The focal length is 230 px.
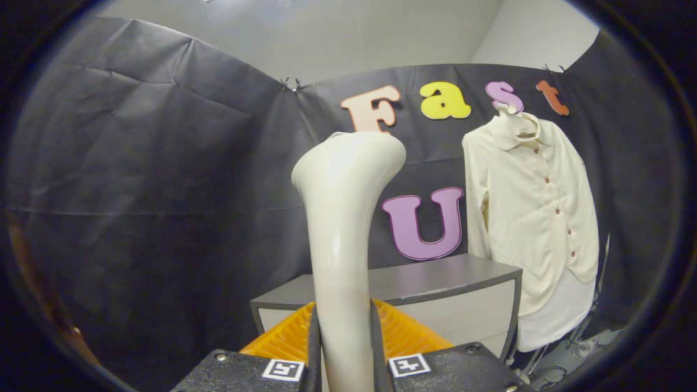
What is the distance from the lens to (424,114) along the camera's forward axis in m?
0.901

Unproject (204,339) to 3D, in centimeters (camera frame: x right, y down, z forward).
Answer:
(-34.4, 38.8, 35.6)

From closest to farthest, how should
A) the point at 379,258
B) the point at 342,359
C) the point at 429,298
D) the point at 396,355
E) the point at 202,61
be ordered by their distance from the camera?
1. the point at 396,355
2. the point at 342,359
3. the point at 429,298
4. the point at 202,61
5. the point at 379,258

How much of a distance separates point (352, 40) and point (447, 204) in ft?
5.013

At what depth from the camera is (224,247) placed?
1.689 feet

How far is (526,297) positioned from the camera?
1.221ft

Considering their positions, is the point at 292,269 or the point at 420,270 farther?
the point at 292,269

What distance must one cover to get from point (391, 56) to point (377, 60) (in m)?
0.264

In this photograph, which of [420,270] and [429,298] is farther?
[420,270]

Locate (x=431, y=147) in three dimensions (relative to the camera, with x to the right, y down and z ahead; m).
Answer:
(0.334, -0.228, 0.863)

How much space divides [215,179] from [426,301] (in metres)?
0.583

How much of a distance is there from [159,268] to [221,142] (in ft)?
1.382

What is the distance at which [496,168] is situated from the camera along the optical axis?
0.497 meters

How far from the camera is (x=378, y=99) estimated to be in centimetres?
93.4

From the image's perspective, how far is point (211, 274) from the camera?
0.457 meters

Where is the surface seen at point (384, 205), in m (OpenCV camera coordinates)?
(0.139, 0.040, 0.885)

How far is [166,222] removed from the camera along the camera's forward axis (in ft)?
1.262

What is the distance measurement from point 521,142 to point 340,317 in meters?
0.657

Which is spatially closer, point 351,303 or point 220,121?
point 351,303

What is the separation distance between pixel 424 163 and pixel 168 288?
0.935 meters

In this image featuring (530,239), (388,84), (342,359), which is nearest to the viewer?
(342,359)

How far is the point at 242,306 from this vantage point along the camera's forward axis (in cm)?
49.3

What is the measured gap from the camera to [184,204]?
43.7 centimetres
